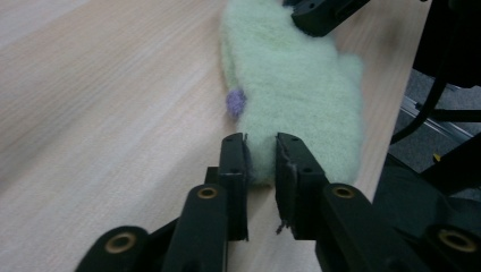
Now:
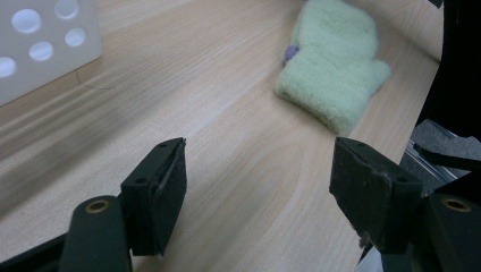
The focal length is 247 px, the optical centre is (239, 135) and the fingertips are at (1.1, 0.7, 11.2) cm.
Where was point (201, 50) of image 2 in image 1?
[108, 62]
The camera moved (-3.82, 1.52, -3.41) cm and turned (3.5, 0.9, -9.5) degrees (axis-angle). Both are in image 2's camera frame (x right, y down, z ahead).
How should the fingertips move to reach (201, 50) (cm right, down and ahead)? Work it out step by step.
Same point in image 1: (108, 62)
Lens distortion: small
With the camera's turn undone = (108, 62) rotated by (-3.5, -0.9, 9.5) degrees = (118, 57)
Disparity in x = 118 − 201 = -83 px
Pixels from centre = 118 − 239 = -121 px
Depth = (focal length × move right − pixels from centre × move ahead) ÷ disparity = (247 × (-3.82) − (-121) × (-3.41)) ÷ (-83) = (-943.54 − 412.61) ÷ (-83) = -1356.15 ÷ (-83) = 16.3 cm
Right of the camera = (x − centre x) × depth ÷ focal length = (201 − 239) × 16.3 ÷ 247 = -2.5 cm
Down from the camera = (y − centre y) × depth ÷ focal length = (50 − 135) × 16.3 ÷ 247 = -5.6 cm
From the fingertips = (right, down, depth) − fingertips = (-2.5, -5.6, 16.3) − (1.1, 0.7, 11.2) = (-3.6, -6.3, 5.1) cm
Is that point where the fingertips would close? no
